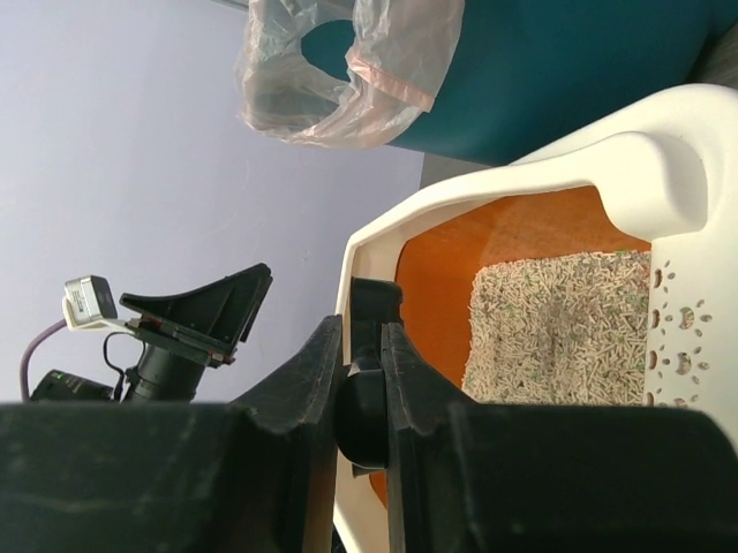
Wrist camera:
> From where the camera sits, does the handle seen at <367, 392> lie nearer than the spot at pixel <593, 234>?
yes
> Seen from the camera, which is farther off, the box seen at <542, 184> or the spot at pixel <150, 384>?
Farther: the spot at pixel <150, 384>
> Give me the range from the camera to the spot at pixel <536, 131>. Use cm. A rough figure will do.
Around 29 cm.
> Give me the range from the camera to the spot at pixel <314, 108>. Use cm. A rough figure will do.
Depth: 26 cm.
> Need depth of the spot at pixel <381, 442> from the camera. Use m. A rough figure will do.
0.10 m or so.
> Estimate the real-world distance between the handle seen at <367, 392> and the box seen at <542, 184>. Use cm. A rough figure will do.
Roughly 15 cm.
